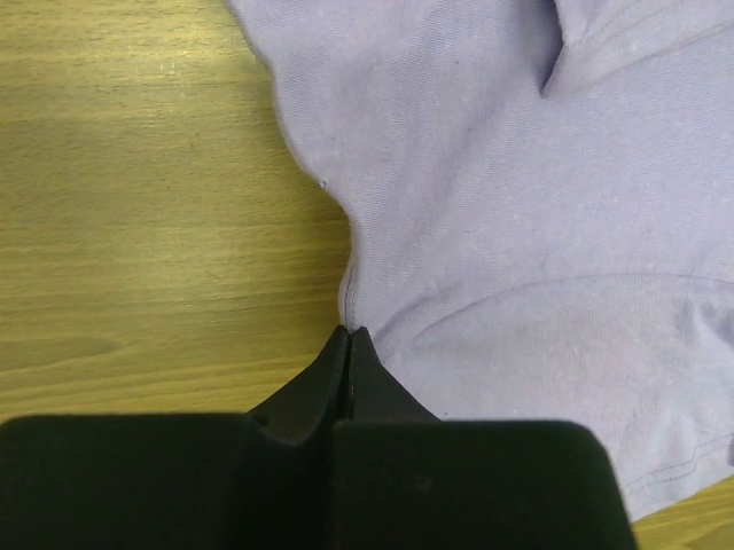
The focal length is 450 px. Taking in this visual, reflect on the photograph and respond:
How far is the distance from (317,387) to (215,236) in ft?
0.29

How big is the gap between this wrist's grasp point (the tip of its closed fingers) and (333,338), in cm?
1.8

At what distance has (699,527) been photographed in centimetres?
25.8

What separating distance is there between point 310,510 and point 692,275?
198 mm

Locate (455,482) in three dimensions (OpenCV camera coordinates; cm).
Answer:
(0.6, 1.4, 3.1)

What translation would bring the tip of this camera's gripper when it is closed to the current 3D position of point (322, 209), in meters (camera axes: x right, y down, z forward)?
(-0.011, -0.044, 0.012)

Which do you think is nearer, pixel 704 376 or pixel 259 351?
pixel 259 351

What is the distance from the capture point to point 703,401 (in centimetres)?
21.8

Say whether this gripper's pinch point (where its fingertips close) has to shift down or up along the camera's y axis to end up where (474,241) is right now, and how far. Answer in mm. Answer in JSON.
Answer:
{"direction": "up", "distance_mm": 34}

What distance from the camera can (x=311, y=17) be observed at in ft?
0.44

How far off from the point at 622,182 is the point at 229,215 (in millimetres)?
147

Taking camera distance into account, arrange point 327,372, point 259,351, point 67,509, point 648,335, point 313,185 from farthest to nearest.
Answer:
1. point 648,335
2. point 259,351
3. point 313,185
4. point 327,372
5. point 67,509

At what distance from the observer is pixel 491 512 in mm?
29

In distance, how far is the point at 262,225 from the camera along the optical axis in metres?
0.16

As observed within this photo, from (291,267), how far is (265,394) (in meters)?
0.06

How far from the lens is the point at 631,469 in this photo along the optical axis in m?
0.23

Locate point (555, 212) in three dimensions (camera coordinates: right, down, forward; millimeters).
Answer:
(71, -26, 171)

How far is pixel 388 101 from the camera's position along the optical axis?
5.83 inches

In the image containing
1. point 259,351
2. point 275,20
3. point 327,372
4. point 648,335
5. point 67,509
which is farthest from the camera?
point 648,335

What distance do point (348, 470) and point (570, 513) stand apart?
1.5 centimetres

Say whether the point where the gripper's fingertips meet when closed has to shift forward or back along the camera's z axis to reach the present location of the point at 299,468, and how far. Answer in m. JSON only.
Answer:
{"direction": "back", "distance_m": 0.102}

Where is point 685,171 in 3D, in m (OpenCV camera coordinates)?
(0.122, -0.042, 0.172)

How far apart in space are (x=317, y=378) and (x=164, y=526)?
7.0cm

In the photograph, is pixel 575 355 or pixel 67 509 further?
pixel 575 355

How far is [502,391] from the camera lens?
20.0 cm

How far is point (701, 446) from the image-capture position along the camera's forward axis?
229 mm

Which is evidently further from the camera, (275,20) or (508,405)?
(508,405)
